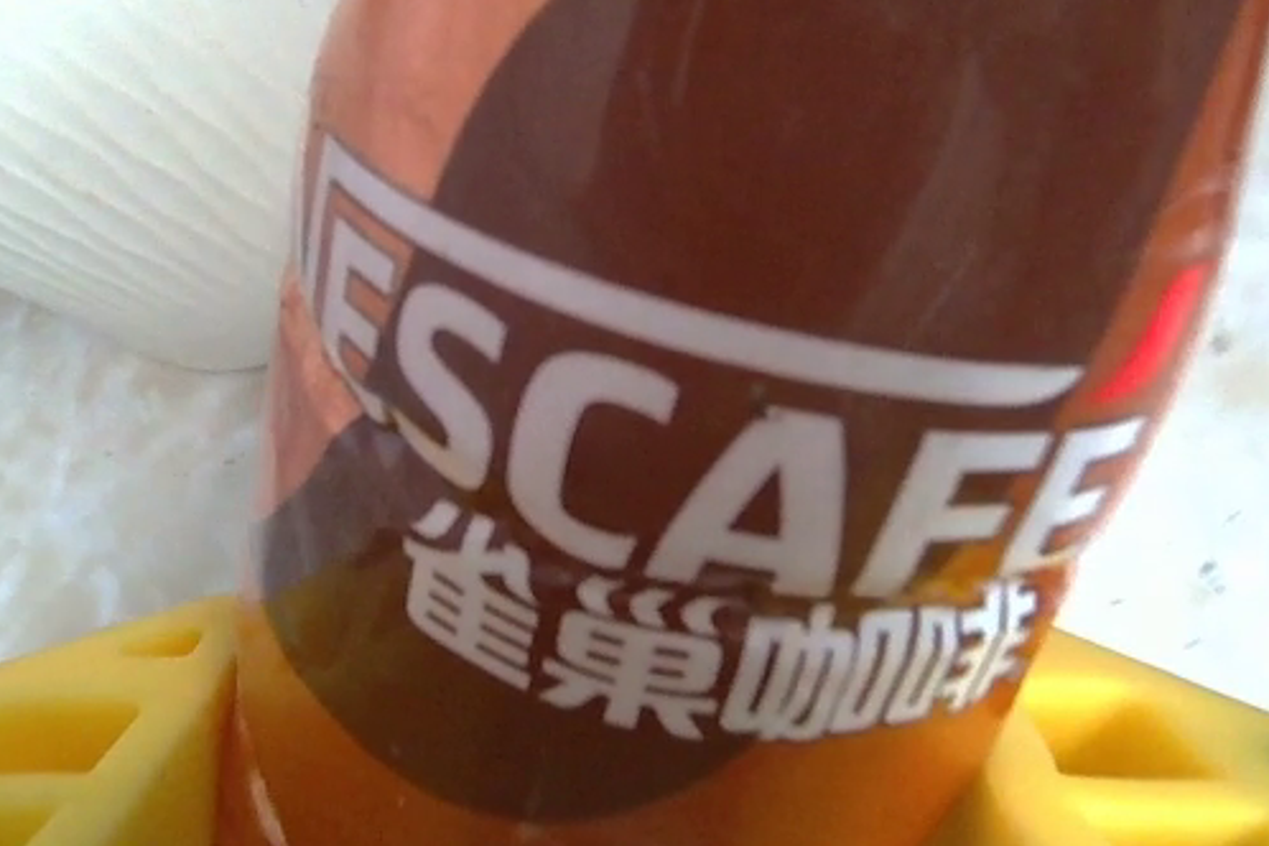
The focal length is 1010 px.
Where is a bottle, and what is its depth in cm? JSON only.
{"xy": [783, 98], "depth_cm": 4.7}
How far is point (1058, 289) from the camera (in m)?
0.049
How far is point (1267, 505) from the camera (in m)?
0.283
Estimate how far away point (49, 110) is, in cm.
27.1
